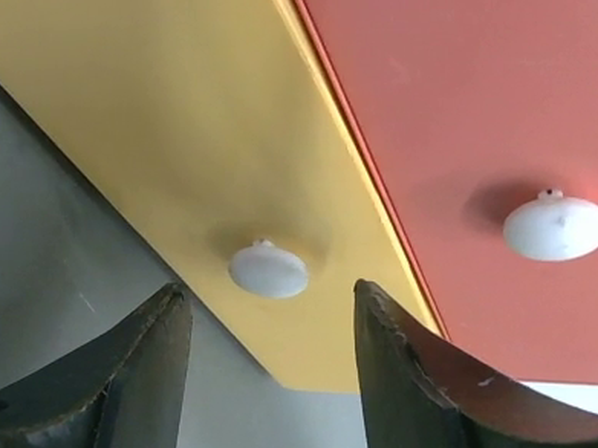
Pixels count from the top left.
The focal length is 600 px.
[request] Who is nearer to the camera, the red drawer at [503, 49] or the spot at [155, 149]? Tell me briefly.
[reply] The red drawer at [503, 49].
[request] Which is further into the scene, the spot at [74, 337] or the spot at [513, 32]? Tell me briefly.
[reply] That would be the spot at [74, 337].
[request] The yellow bottom drawer at [184, 80] is how far from the camera? Tell me briefly.
[reply] The camera is 11.6cm from the yellow bottom drawer at [184, 80].
[request] Is the spot at [181, 257] located more distant from the camera compared to the spot at [91, 45]?
[reply] Yes.
[request] hey which is further back, the spot at [435, 34] or the spot at [351, 272]
Tell me briefly.
[reply] The spot at [351, 272], I'd say.
